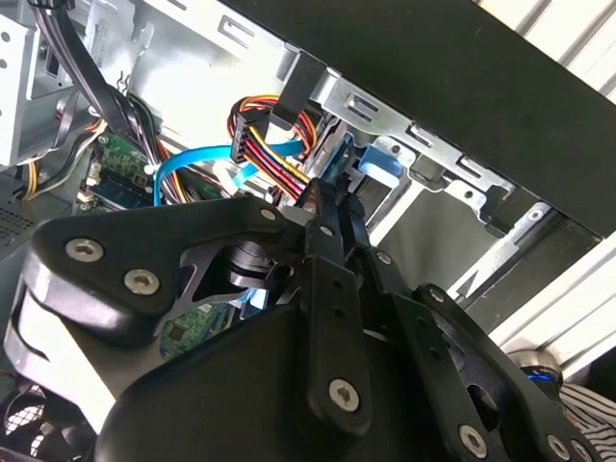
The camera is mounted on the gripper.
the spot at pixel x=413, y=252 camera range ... 26.9 centimetres.
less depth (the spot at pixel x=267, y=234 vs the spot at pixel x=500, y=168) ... The spot at pixel x=267, y=234.
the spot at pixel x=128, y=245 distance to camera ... 7.6 centimetres.
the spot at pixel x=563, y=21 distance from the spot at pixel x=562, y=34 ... 0.8 centimetres.
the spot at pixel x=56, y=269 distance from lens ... 6.4 centimetres.
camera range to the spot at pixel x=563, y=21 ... 25.6 centimetres.
